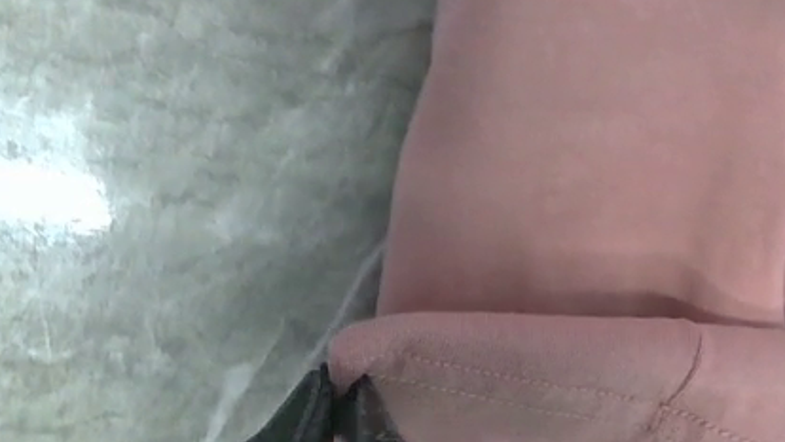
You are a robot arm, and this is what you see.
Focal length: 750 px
Operator: fingertips to the wrinkled pink cloth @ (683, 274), forward component along the tool axis only?
Robot: roughly 2.9 centimetres
Operator: sideways offset the wrinkled pink cloth vs gripper
Robot: 7.5 centimetres to the right
